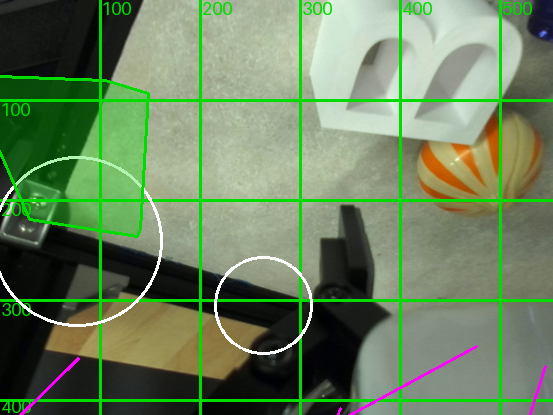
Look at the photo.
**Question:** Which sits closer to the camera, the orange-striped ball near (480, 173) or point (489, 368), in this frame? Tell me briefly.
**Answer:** Point (489, 368), by the look of it.

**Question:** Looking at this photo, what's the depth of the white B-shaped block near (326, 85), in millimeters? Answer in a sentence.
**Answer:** I'd estimate 148 mm.

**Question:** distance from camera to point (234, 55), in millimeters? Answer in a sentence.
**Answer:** Its depth is about 172 mm.

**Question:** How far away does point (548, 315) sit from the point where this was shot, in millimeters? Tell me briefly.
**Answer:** Depth: 75 mm.

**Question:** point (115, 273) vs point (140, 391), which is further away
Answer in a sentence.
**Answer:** Point (140, 391) is deeper.

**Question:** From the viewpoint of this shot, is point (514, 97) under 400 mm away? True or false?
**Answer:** true

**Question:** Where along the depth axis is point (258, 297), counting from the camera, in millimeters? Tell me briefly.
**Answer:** Somewhere near 291 mm.

